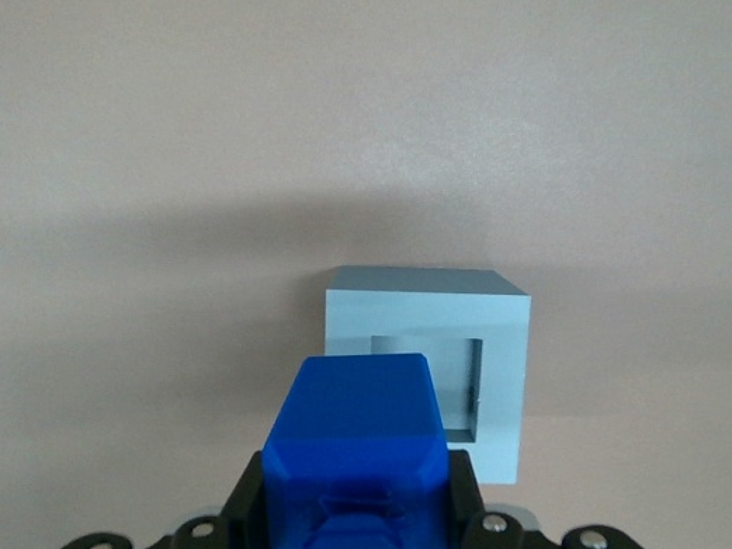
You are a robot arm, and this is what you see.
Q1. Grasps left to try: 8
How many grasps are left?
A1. There are 8 grasps left to try.

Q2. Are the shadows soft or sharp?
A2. Soft

Q3. When you look at this picture and think about how far things are from the camera, which would you say is nearer, the point at x=353, y=482 or the spot at x=561, y=236?
A3. the point at x=353, y=482

Q4. How far away does the spot at x=727, y=459 sit from the point where this was shot (centimeters)?
A4. 33.1 cm

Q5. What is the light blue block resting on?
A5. A plain beige surface.

Q6. From the camera's point of view, which is nearer: the spot at x=568, y=535 or the spot at x=131, y=311?
A6. the spot at x=568, y=535

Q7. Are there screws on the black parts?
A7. Yes, screw heads are visible on the black parts.

Q8. How far does the spot at x=148, y=101 sit from the point at x=353, y=482 (centimeters)?
A8. 25.7 cm

